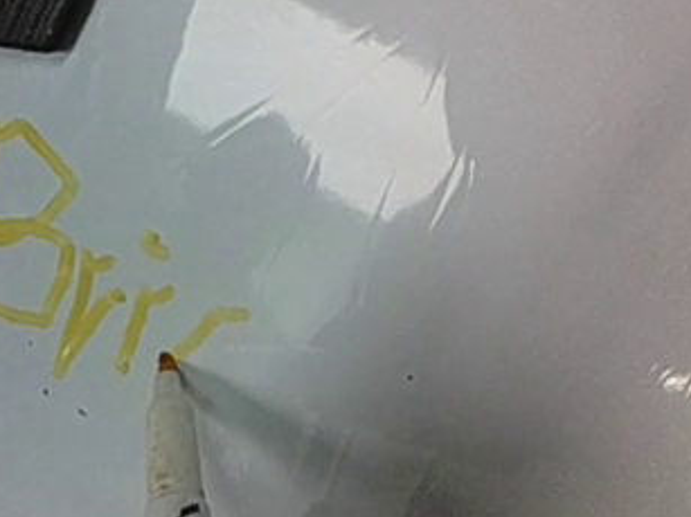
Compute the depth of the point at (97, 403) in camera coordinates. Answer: 139 mm.
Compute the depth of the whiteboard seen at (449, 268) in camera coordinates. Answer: 120 mm.
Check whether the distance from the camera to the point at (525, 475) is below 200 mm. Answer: Yes.
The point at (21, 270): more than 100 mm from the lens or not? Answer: Yes.
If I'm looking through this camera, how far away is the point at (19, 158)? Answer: 130 mm.
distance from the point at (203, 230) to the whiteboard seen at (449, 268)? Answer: 41 mm.
